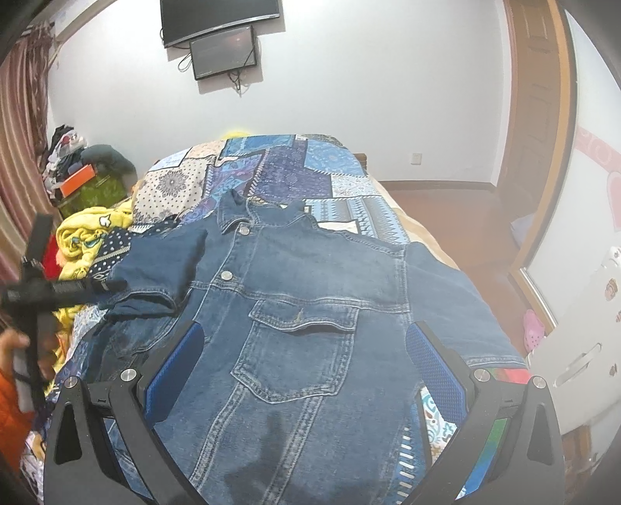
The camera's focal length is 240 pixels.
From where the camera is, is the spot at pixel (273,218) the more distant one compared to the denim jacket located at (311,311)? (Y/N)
Y
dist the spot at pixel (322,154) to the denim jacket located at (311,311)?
59.0 cm
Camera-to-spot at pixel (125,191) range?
145.4 cm
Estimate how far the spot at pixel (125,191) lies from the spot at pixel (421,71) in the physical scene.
229.5 cm
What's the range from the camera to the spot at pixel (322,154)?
71.8 cm
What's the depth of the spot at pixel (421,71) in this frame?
105.4 cm
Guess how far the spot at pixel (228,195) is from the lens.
44.4 cm
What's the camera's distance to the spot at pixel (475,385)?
5.7 cm
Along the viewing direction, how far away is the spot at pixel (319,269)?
33.4 cm
